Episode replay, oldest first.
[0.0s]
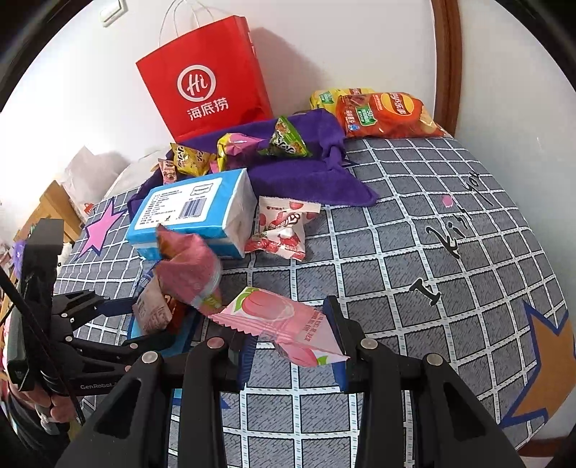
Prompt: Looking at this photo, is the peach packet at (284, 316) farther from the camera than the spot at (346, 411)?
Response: no

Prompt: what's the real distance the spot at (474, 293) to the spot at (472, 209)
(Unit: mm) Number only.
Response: 122

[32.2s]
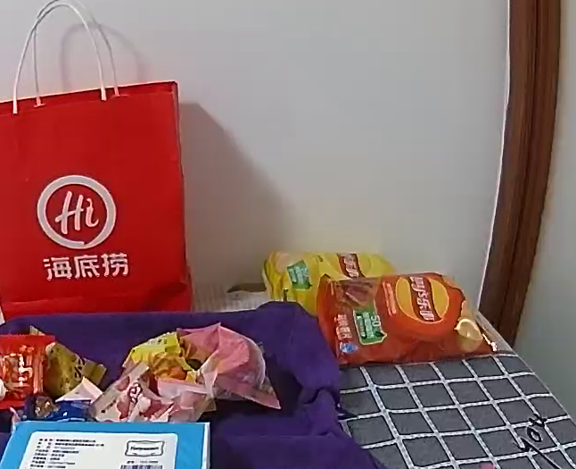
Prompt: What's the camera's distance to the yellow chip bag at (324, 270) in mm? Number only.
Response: 667

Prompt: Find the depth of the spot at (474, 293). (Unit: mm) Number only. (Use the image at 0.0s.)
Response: 151

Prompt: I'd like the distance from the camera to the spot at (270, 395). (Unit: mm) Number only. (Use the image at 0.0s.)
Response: 143

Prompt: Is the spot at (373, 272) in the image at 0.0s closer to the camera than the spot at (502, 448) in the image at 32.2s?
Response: yes

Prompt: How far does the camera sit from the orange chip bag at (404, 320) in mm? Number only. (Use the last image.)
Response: 581

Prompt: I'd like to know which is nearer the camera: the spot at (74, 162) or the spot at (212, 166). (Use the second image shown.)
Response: spot at (74, 162)

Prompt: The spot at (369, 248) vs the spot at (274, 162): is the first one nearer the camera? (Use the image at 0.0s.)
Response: yes

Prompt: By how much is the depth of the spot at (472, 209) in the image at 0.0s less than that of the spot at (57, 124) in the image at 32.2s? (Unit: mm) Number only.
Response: 301

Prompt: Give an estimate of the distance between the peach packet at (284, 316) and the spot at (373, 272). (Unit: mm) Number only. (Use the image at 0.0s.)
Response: 130

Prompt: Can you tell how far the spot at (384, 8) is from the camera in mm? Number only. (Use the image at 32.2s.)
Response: 664

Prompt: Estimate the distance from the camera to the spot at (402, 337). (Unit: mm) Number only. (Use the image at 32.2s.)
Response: 569

